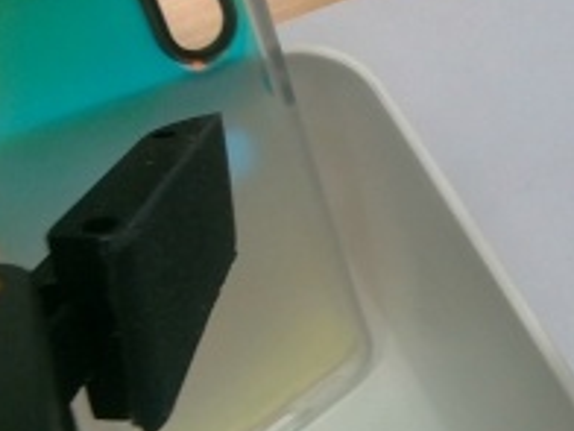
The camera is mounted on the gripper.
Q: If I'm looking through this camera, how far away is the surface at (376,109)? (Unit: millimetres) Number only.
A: 145
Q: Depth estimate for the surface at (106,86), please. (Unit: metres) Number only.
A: 0.13
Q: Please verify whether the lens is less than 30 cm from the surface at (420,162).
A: yep
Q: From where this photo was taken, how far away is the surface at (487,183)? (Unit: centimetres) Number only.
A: 24
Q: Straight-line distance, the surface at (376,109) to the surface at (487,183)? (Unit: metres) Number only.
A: 0.11
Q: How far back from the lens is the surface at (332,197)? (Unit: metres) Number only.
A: 0.19
